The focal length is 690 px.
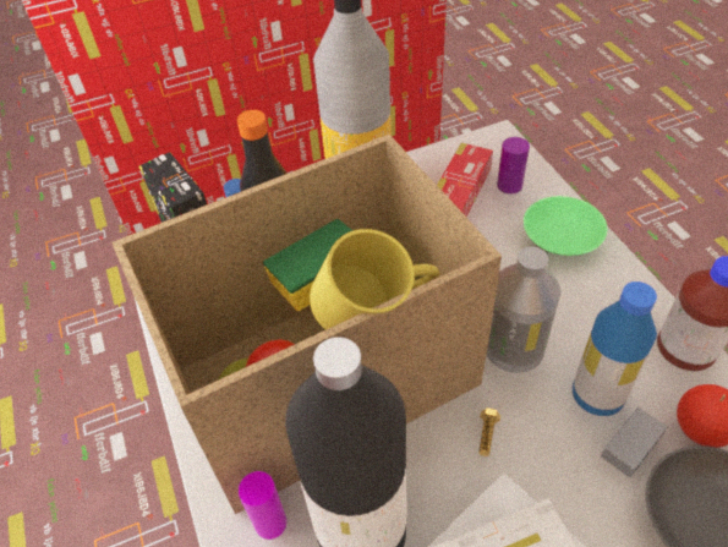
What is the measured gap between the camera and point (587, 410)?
745 mm

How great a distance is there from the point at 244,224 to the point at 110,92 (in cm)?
48.4

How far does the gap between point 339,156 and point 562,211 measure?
1.230 feet

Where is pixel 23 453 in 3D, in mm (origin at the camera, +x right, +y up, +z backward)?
(-734, -388, -1477)

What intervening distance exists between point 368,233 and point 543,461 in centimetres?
31.6

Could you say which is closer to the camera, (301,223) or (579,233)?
(301,223)

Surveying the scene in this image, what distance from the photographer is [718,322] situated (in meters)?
0.70

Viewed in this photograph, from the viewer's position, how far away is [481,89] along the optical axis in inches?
88.06

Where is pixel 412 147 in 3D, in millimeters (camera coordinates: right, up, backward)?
(98, 253, -1375)

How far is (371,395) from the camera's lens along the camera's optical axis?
1.515 ft

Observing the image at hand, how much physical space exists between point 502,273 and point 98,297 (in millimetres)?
1316

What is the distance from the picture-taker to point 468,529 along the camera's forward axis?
2.057ft

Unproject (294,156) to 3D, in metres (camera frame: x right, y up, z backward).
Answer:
(-0.129, 0.218, -1.268)

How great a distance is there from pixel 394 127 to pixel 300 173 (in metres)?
0.66

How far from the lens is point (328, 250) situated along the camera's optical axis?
70.5 cm

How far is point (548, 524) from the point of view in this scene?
61.0cm

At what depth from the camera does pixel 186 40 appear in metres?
1.03

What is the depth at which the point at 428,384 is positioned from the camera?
0.71m

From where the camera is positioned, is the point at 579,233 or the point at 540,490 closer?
the point at 540,490

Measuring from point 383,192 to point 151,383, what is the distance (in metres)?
1.01
